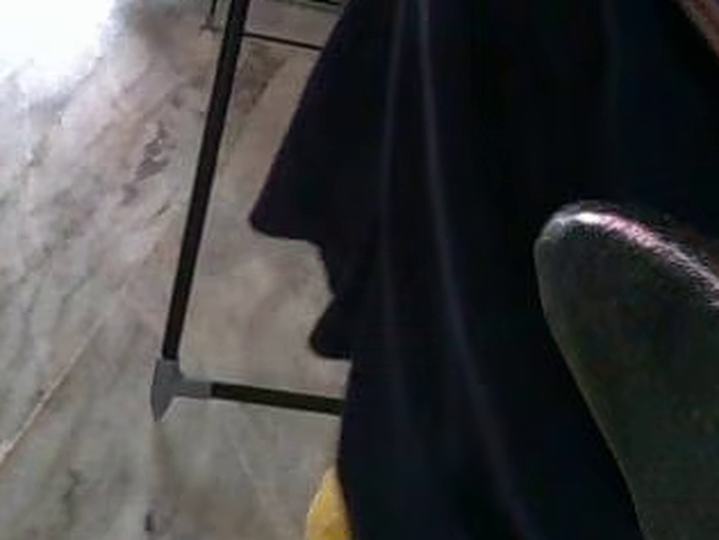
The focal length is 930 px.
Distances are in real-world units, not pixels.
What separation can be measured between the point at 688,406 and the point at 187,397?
877 millimetres

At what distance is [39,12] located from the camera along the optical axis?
126.0 cm

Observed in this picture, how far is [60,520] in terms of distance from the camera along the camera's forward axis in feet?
2.649

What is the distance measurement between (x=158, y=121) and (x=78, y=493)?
0.532 m

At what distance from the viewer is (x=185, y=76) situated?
126.5cm

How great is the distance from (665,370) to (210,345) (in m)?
0.917

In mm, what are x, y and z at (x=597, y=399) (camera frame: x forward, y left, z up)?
(99, -24, -13)

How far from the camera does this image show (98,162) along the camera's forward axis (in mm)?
1103

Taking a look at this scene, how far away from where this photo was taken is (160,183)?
1113mm

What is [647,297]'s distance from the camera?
3.48 inches

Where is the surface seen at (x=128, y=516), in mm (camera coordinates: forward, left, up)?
(831, 208, -221)

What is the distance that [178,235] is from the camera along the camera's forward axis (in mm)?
1066

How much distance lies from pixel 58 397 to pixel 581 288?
851mm

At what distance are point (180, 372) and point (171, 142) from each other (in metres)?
0.395

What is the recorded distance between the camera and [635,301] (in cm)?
9.0

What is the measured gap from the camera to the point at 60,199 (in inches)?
41.05

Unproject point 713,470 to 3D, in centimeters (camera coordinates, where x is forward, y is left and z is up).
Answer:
(8.0, -2.8, -1.6)
